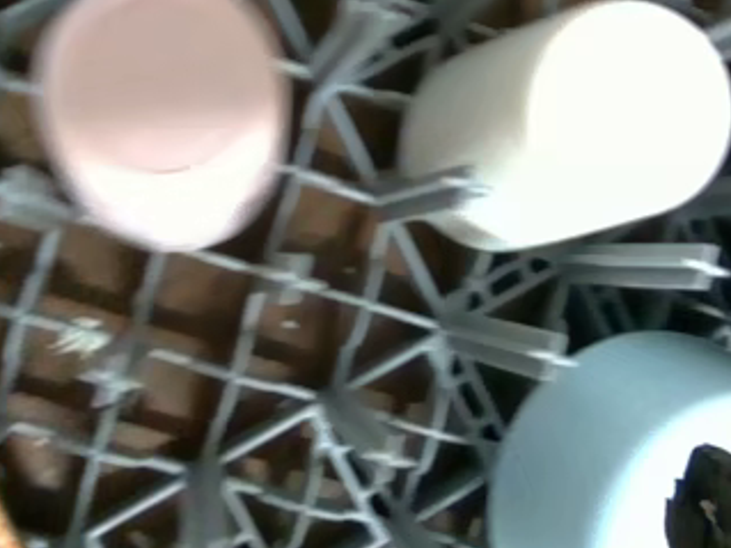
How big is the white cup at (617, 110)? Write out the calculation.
True size ≈ 8.8 cm
Opposite edges: (421, 176), (728, 73)
Size in pixels = √((728 − 421)² + (176 − 73)²) = 324 px
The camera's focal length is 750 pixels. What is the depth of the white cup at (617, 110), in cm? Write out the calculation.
Distance from the camera = focal length × true size / size in pixels = 750 × 8.8 / 324 = 20.4 cm
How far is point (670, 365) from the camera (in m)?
0.231
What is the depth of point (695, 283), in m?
0.212
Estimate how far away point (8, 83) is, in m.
0.256
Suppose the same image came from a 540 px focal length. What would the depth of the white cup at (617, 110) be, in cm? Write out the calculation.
Distance from the camera = focal length × true size / size in pixels = 540 × 8.8 / 324 = 14.7 cm
